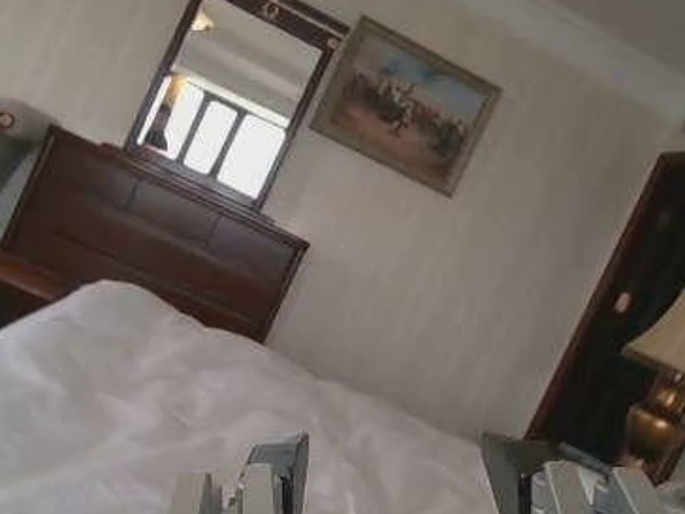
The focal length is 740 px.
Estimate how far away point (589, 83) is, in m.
3.891
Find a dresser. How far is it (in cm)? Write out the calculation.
Pixel: (102, 213)
Edges: (27, 186), (283, 295)
Apparent size = sqrt((283 - 27)**2 + (295 - 186)**2) = 278 px
Real size ~ 115.0 cm
Distance from the camera = focal length * real size / apparent size = 740 * 115.0 / 278 = 306.1 cm
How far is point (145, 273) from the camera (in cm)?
316.0
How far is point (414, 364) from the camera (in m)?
3.886
